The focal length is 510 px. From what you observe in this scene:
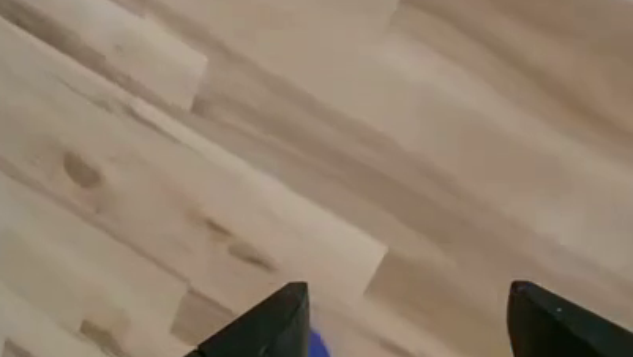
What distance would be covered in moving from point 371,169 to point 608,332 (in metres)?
0.210

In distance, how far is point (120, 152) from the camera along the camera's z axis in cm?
34.1

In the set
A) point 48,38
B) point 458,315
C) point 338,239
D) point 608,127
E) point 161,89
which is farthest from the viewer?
point 48,38

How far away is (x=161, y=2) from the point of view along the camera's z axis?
314 mm

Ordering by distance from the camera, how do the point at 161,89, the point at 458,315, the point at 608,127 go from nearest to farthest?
the point at 608,127
the point at 458,315
the point at 161,89

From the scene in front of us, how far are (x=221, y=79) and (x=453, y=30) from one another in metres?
0.135

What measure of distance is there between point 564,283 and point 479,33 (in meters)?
0.135

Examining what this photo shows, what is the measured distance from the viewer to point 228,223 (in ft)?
1.047

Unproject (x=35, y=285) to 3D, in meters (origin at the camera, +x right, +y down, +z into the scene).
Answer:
(-0.203, 0.078, 0.385)

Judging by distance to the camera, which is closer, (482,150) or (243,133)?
(482,150)

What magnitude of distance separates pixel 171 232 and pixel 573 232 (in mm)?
241

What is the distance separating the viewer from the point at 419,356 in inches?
11.22

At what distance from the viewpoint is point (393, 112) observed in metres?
0.272

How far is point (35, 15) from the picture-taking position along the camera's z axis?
0.349 m

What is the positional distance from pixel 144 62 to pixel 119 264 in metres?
0.135

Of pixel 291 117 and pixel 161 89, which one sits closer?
pixel 291 117

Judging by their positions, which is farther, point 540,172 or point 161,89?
point 161,89

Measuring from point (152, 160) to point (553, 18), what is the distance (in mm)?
244

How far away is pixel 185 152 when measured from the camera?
323mm

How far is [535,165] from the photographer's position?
0.248 meters

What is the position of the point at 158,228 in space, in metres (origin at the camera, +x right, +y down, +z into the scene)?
(-0.101, 0.033, 0.339)

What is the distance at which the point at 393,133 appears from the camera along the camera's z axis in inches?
10.76

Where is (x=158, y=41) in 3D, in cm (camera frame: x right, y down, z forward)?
(-9.3, -8.1, 31.8)
